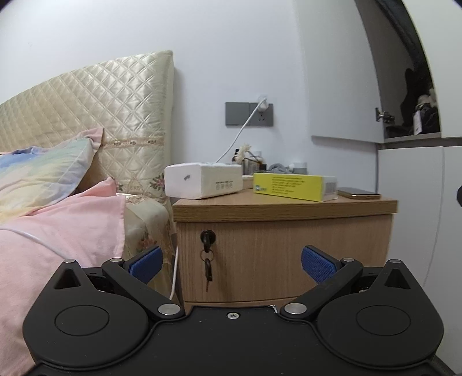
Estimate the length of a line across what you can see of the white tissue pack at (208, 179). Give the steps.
True size ≈ 15.6 cm
Endpoints: (164, 182), (243, 178)
Size in pixels = √((243 − 164)² + (182 − 178)²) = 79 px
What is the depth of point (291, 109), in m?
0.734
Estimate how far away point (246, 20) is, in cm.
67.4
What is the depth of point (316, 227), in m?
0.323
